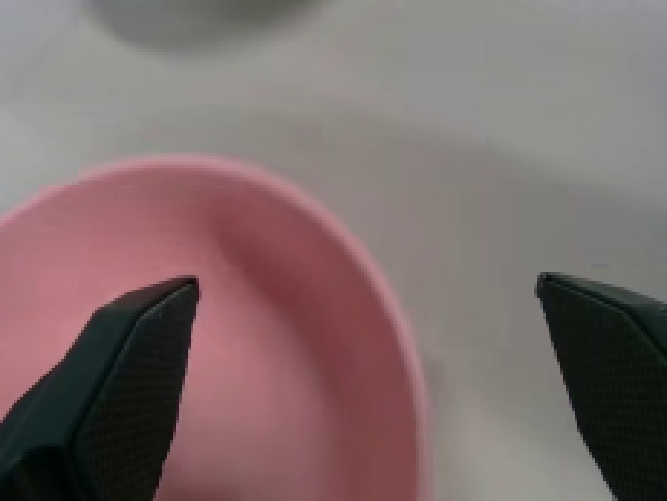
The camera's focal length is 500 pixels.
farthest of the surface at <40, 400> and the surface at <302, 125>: the surface at <302, 125>
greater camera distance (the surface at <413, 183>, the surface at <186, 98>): the surface at <186, 98>
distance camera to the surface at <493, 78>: 0.181 meters
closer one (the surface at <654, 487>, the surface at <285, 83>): the surface at <654, 487>
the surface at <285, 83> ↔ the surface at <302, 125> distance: 0.022 meters
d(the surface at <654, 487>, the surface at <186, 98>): 0.193 meters
